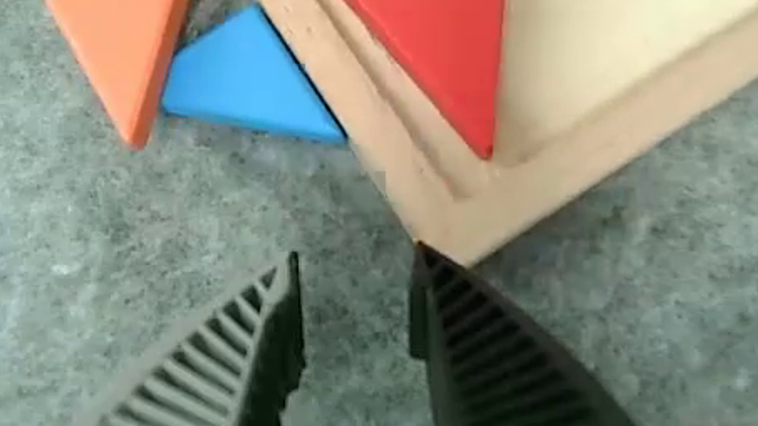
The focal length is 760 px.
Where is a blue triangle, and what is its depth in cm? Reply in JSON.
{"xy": [242, 81], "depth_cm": 14.9}
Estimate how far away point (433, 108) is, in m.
0.15
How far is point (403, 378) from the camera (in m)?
0.14
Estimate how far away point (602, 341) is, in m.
0.14
